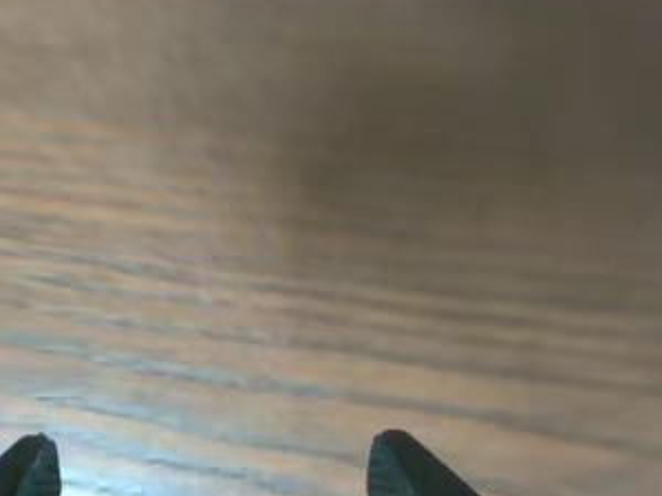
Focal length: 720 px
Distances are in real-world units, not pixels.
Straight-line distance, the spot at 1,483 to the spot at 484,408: one hundred forty-nine millimetres.
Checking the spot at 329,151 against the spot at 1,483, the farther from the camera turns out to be the spot at 329,151.
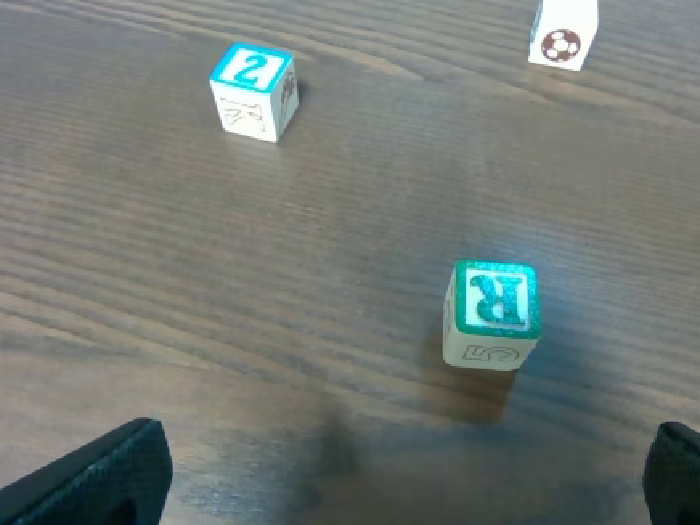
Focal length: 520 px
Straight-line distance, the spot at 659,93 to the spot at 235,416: two hundred seventy-nine millimetres.
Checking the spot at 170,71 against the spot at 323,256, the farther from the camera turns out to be the spot at 170,71.
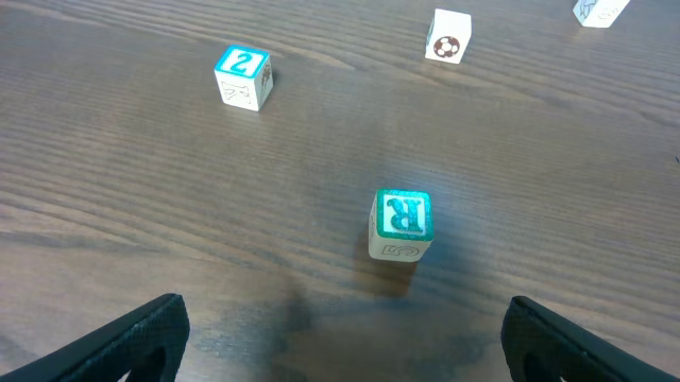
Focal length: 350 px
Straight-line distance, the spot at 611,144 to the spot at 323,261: two hundred forty millimetres.
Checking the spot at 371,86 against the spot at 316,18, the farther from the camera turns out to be the spot at 316,18.
